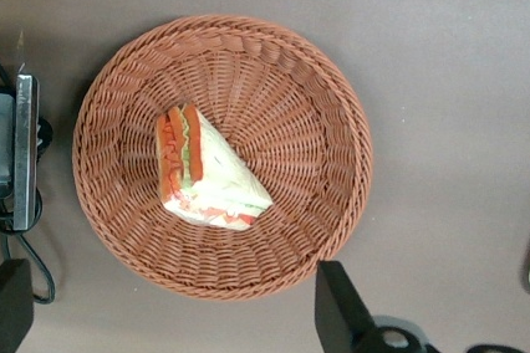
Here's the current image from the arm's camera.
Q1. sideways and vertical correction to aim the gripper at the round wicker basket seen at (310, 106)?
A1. 113 mm right, 3 mm up.

